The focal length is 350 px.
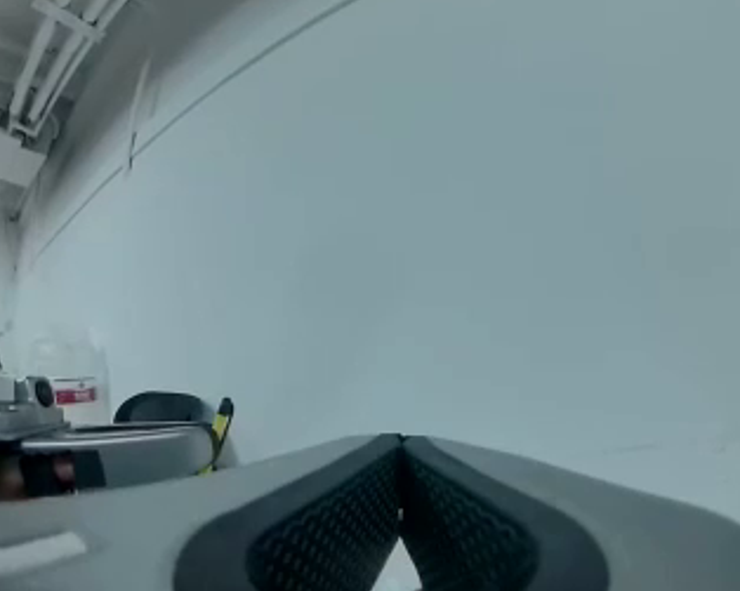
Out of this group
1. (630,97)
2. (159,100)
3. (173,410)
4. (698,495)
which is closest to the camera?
(698,495)

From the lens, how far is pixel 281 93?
0.872 meters

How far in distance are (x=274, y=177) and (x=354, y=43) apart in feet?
1.269

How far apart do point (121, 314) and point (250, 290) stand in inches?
33.27

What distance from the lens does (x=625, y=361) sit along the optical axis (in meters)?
0.417

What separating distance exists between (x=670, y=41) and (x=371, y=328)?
0.732m

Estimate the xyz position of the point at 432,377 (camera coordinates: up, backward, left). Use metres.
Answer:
(-0.137, -0.576, -0.101)

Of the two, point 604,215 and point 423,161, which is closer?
point 604,215

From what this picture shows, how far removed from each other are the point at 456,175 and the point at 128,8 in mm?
2892

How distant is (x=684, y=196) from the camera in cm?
37.9

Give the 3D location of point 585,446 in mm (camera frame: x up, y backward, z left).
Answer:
(-222, -436, -301)

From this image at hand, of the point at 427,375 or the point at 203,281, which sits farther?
the point at 203,281

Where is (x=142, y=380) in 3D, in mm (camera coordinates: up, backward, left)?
(-301, -1142, 793)

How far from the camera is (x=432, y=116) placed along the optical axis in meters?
0.616

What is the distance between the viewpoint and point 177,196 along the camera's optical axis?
111.1 centimetres

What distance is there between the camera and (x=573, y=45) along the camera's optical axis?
0.471 metres

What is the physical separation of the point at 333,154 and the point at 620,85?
574 millimetres

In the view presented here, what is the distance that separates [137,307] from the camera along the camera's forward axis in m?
1.205

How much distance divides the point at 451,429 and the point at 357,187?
19.15 inches

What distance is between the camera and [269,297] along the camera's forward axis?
0.804 m

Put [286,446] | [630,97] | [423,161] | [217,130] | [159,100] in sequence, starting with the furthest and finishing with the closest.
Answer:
[159,100] → [217,130] → [286,446] → [423,161] → [630,97]

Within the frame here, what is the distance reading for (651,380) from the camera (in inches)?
15.55

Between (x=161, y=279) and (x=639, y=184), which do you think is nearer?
(x=639, y=184)
